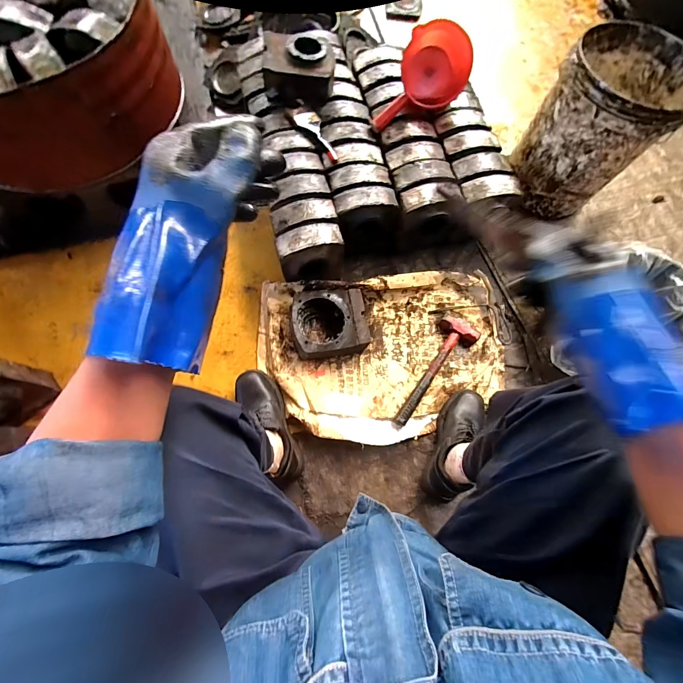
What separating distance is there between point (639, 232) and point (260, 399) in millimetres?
1170

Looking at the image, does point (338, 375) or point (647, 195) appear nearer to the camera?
point (338, 375)

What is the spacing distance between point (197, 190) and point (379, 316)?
2.176 ft

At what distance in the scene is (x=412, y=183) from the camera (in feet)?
2.62

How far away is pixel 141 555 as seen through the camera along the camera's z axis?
24.0 centimetres

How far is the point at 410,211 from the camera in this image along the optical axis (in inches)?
31.24

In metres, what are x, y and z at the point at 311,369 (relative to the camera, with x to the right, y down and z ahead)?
(-0.073, 0.068, 0.793)

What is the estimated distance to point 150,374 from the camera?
0.25 m

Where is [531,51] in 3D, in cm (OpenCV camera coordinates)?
(68.4, -104.5, 116.8)

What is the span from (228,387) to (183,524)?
0.52m

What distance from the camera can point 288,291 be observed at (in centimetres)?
83.0

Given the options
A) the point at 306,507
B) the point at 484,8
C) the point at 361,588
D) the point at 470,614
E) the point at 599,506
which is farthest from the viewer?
the point at 484,8

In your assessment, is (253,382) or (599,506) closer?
(599,506)

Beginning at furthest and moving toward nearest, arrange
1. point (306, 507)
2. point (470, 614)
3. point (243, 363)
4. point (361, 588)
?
point (243, 363), point (306, 507), point (361, 588), point (470, 614)

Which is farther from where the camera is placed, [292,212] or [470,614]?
[292,212]

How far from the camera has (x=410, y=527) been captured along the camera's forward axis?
41.8 cm

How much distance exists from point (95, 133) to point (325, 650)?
897 millimetres

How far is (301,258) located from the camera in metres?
0.74

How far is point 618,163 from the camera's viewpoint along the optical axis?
0.77m

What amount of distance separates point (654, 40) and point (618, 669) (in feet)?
3.89

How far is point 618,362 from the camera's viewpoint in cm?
27.0

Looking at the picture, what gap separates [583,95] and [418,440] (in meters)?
0.84

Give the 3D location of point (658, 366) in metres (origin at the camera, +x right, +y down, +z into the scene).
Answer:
(0.241, 0.019, 0.248)
